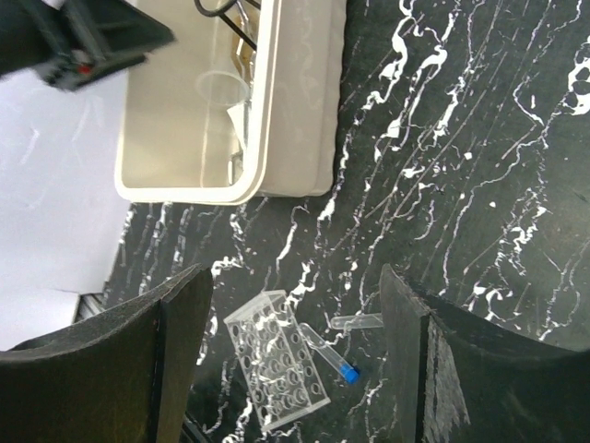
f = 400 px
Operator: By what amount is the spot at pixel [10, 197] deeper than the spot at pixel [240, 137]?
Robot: Taking the spot at pixel [240, 137] as the reference, the spot at pixel [10, 197] is farther away by 10.1 centimetres.
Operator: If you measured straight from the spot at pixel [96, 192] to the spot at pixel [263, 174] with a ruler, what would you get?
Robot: From the spot at pixel [96, 192] to the spot at pixel [263, 174] it is 50.8 centimetres.
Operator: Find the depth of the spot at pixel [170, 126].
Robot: From the lens, the spot at pixel [170, 126] is about 47.6 centimetres away.
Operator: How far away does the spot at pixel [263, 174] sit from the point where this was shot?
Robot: As far as I can tell, the spot at pixel [263, 174] is 31.1 centimetres from the camera.
